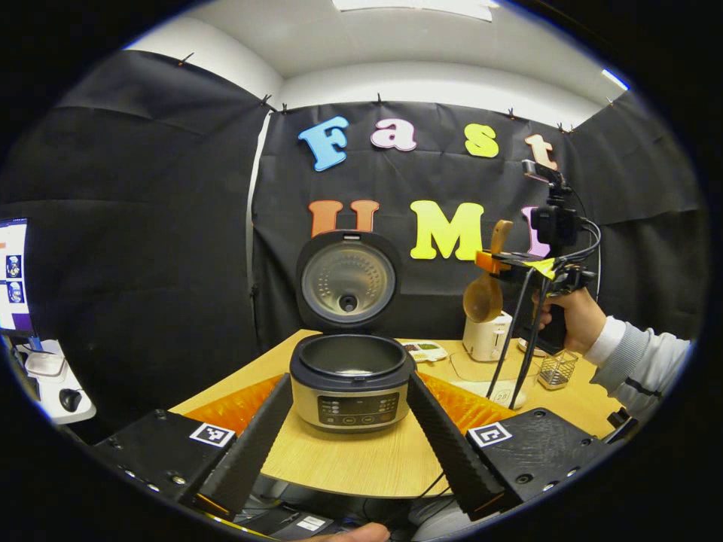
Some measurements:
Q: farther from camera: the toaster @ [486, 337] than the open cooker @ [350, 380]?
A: Yes
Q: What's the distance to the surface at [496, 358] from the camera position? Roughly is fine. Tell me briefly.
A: Somewhere near 594 mm.
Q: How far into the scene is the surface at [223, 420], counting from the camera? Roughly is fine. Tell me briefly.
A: Depth: 75 mm.
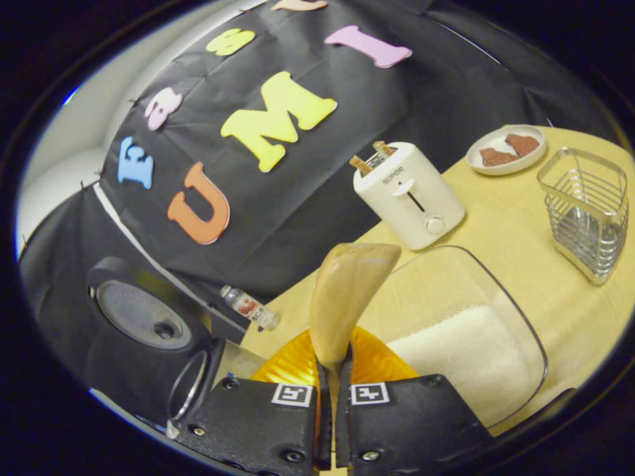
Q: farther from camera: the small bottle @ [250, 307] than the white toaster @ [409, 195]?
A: Yes
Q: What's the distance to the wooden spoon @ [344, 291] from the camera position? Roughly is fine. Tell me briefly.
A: Somewhere near 86 mm.
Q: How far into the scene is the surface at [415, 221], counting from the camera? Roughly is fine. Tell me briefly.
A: Depth: 299 mm.
